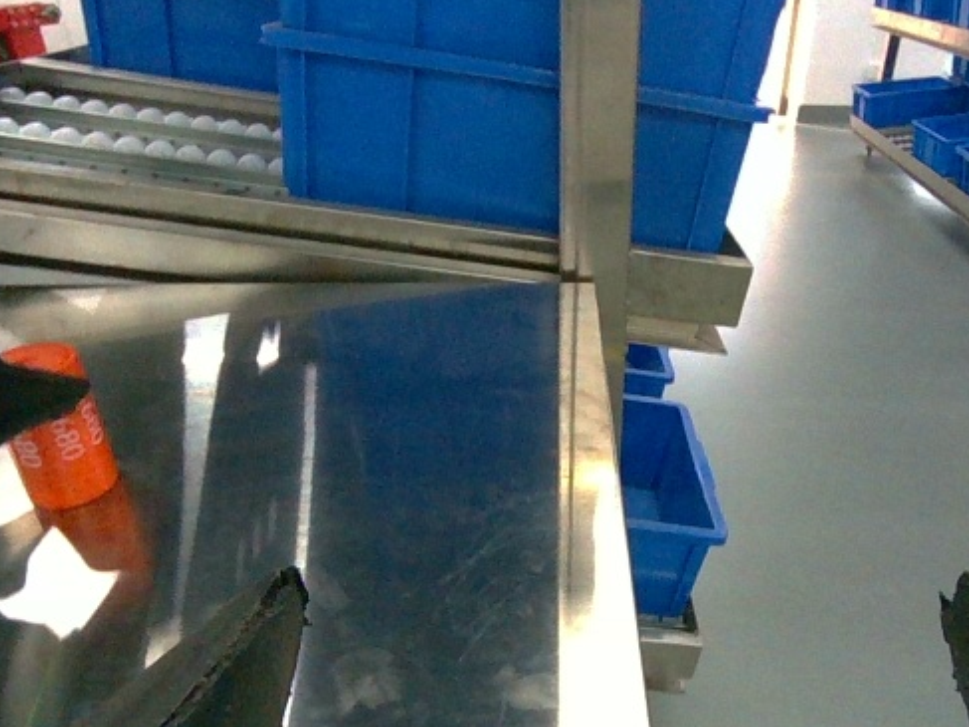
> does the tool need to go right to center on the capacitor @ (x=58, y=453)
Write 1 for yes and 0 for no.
0
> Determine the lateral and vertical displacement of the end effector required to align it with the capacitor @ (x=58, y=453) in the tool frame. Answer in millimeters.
left by 286 mm and down by 168 mm
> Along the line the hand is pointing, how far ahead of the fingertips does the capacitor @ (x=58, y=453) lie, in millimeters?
~285 mm
